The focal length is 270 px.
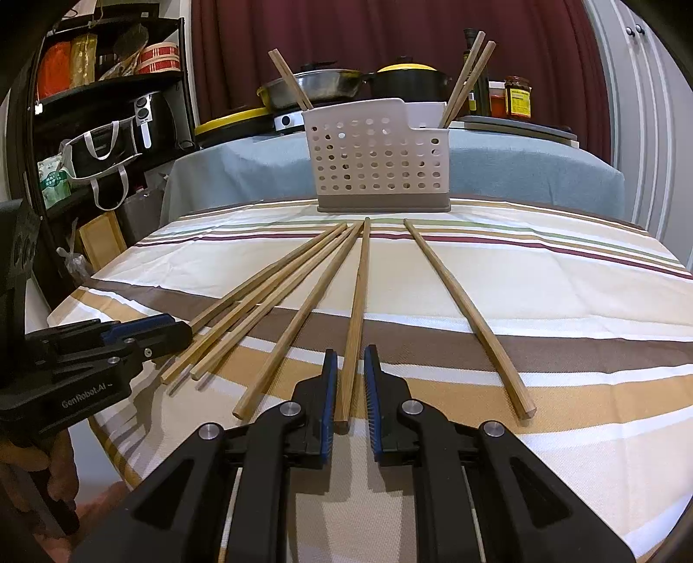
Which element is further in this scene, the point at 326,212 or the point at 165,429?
the point at 326,212

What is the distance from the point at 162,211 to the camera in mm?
726

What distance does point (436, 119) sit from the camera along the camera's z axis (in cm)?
28.3

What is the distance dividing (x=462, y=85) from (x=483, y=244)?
182 mm

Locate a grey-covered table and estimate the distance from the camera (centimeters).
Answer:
(520, 164), 39.2 centimeters

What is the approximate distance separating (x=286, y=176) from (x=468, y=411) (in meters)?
0.608

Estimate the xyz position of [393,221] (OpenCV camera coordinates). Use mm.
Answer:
(49, -80, 294)

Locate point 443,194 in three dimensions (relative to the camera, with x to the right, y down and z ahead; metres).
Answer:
(0.116, -0.122, 0.301)

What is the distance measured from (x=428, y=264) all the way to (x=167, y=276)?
28.0 cm

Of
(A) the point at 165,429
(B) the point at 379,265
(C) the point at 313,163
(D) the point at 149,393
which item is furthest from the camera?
(C) the point at 313,163

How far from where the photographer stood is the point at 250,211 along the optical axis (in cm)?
42.9

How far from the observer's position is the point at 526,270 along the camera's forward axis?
0.180 metres

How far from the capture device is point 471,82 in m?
0.195

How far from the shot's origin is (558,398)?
9.0 centimetres

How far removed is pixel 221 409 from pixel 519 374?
0.150 m

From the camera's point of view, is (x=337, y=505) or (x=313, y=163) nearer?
(x=337, y=505)

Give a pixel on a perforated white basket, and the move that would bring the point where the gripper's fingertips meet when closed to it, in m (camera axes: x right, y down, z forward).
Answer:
[381,160], offset (0.037, -0.197, 0.164)

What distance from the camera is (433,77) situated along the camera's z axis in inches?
18.98

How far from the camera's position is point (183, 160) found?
66.2 cm
